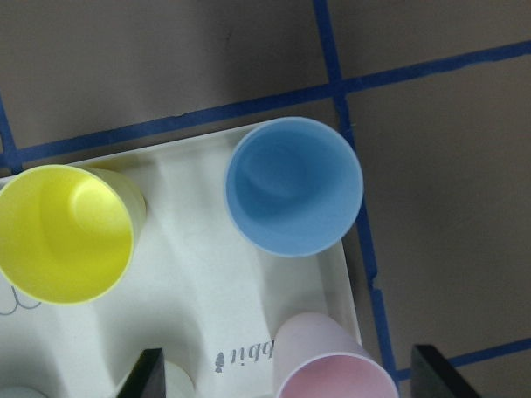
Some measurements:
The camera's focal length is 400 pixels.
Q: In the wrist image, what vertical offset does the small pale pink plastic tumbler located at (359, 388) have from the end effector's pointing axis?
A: 3.0 inches down
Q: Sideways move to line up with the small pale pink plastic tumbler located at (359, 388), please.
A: 2.3 inches right
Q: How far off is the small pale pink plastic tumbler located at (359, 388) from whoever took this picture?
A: 10.9 inches
